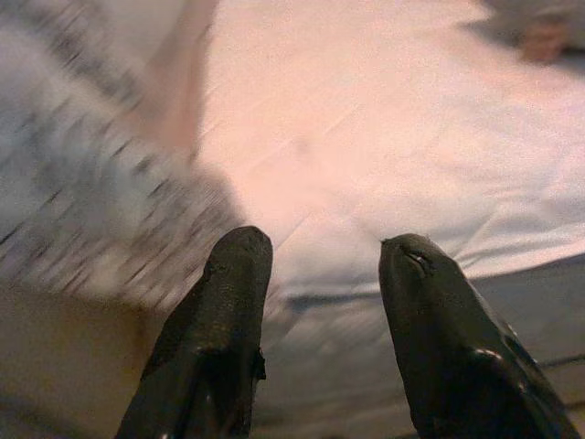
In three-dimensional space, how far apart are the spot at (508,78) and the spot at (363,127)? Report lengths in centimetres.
21.6
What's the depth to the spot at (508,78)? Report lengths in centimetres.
48.8
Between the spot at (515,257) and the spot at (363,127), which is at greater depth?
spot at (363,127)
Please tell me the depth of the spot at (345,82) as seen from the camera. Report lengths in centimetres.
53.4
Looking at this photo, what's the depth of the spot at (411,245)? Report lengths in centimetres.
8.6
